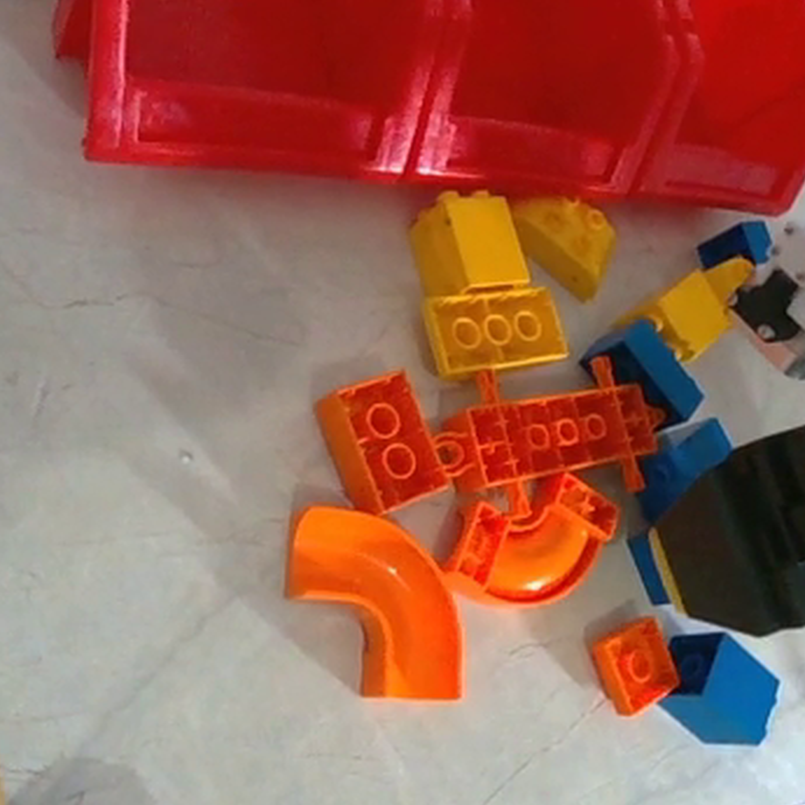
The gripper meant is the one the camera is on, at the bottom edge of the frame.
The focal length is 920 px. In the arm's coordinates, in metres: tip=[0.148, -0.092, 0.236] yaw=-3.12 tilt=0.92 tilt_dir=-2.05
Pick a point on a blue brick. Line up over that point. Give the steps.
Blue brick: pixel (724, 698)
Where the gripper would land: (51, 742)
Error right in the picture ≈ 0.256 m
Error up in the picture ≈ 0.013 m
Picture right, in the arm's axes = (cos(yaw), sin(yaw)) = (cos(-3.12), sin(-3.12)) = (-1.000, -0.022)
Picture up, in the arm's axes = (-sin(yaw), cos(yaw)) = (0.022, -1.000)
Move = error right × picture right + error up × picture up = 0.256 × (-1.000, -0.022) + 0.013 × (0.022, -1.000) = (-0.256, -0.019) m
Goal = tip + move = (0.148, -0.092) + (-0.256, -0.019) = (-0.108, -0.111) m
Distance to move = √((-0.256)² + (-0.019)²) = 0.257 m
Already lined up (within 0.02 m)? 0.257 ≥ 0.02, so no
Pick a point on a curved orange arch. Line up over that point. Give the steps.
Curved orange arch: pixel (355, 558)
Where the gripper would land: (51, 742)
Error right in the picture ≈ 0.093 m
Error up in the picture ≈ 0.062 m
Picture right, in the arm's axes = (cos(yaw), sin(yaw)) = (cos(-3.12), sin(-3.12)) = (-1.000, -0.022)
Picture up, in the arm's axes = (-sin(yaw), cos(yaw)) = (0.022, -1.000)
Move = error right × picture right + error up × picture up = 0.093 × (-1.000, -0.022) + 0.062 × (0.022, -1.000) = (-0.092, -0.064) m
Goal = tip + move = (0.148, -0.092) + (-0.092, -0.064) = (0.056, -0.156) m
Distance to move = √((-0.092)² + (-0.064)²) = 0.112 m
Already lined up (within 0.02 m)? 0.112 ≥ 0.02, so no
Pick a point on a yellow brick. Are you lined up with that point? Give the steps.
Yellow brick: pixel (465, 243)
Where the gripper would land: (51, 742)
Error right in the picture ≈ 0.128 m
Error up in the picture ≈ 0.187 m
Picture right, in the arm's axes = (cos(yaw), sin(yaw)) = (cos(-3.12), sin(-3.12)) = (-1.000, -0.022)
Picture up, in the arm's axes = (-sin(yaw), cos(yaw)) = (0.022, -1.000)
Move = error right × picture right + error up × picture up = 0.128 × (-1.000, -0.022) + 0.187 × (0.022, -1.000) = (-0.124, -0.190) m
Goal = tip + move = (0.148, -0.092) + (-0.124, -0.190) = (0.024, -0.282) m
Distance to move = √((-0.124)² + (-0.190)²) = 0.227 m
Lined up (within 0.02 m)? 0.227 ≥ 0.02, so no
